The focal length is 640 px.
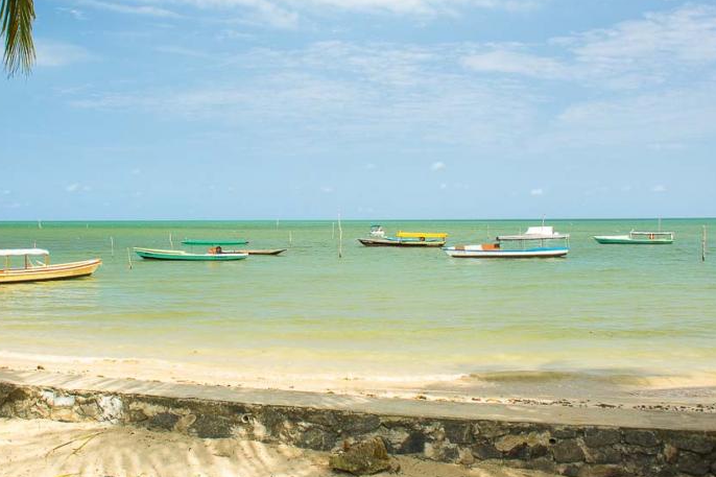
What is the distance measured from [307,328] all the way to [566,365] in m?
5.96

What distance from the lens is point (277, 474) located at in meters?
3.48

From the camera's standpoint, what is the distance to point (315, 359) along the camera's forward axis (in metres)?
10.7

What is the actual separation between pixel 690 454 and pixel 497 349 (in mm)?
8594

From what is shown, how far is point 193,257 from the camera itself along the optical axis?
37.5 meters

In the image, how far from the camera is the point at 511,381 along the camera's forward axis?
905cm

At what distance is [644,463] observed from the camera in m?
3.47

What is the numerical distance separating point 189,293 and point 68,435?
60.2ft

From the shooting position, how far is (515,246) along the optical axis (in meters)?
69.5

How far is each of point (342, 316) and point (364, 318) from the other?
0.69m

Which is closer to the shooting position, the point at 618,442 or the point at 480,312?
the point at 618,442

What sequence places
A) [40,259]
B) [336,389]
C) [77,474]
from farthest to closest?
[40,259]
[336,389]
[77,474]

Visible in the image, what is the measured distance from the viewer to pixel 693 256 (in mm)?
45819

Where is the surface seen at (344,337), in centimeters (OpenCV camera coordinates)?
(-29, 200, 1313)

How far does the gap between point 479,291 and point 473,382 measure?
14.3 m

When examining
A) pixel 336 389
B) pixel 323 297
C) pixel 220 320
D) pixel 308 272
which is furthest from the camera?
pixel 308 272

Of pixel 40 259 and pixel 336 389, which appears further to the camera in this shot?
pixel 40 259

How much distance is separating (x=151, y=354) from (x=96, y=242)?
235 feet

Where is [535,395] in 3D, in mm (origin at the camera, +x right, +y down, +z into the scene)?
(2101, 1860, 7989)

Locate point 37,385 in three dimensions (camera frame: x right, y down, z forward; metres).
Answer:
(-2.16, 0.99, 4.20)

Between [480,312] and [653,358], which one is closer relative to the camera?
[653,358]

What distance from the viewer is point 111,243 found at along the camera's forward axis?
7130 centimetres

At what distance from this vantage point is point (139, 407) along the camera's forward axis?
4.00 metres
